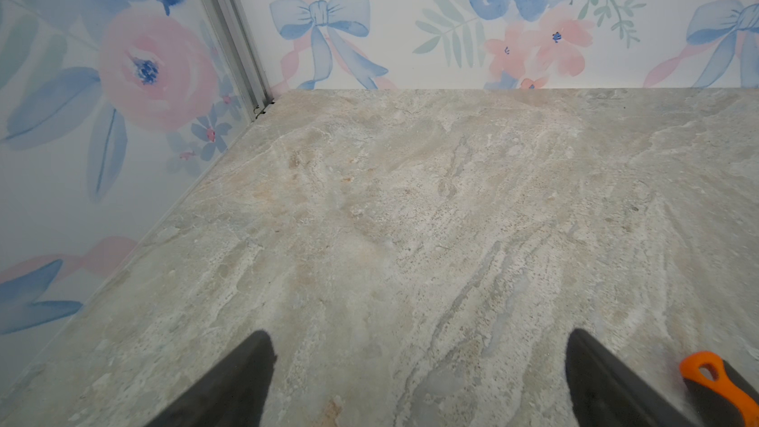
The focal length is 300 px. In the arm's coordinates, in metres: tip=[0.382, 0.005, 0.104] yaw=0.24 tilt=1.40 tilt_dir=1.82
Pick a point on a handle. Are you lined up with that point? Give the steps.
Handle: pixel (724, 395)
Spot straight below the gripper: below the picture
Error right in the picture ≈ 0.140 m
Error up in the picture ≈ 0.008 m
Picture right, in the arm's axes = (cos(yaw), sin(yaw)) = (cos(0.24), sin(0.24)) = (0.971, 0.238)
Picture up, in the arm's axes = (-sin(yaw), cos(yaw)) = (-0.238, 0.971)
Move = error right × picture right + error up × picture up = 0.140 × (0.971, 0.238) + 0.008 × (-0.238, 0.971) = (0.134, 0.041) m
Goal = tip + move = (0.382, 0.005) + (0.134, 0.041) = (0.516, 0.046) m
Length of the move = √(0.134² + 0.041²) = 0.140 m
Lined up (within 0.02 m)? 0.140 ≥ 0.02, so no
